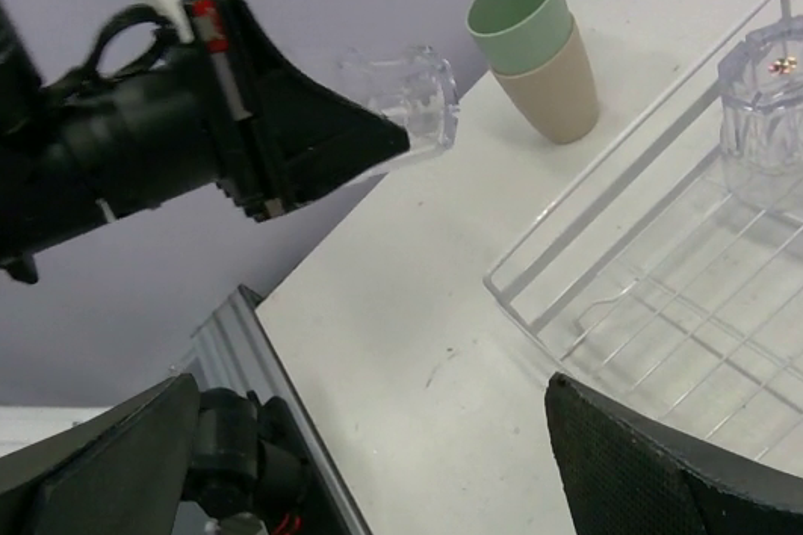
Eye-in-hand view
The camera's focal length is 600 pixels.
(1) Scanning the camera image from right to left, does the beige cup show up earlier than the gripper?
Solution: yes
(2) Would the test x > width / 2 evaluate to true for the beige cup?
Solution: yes
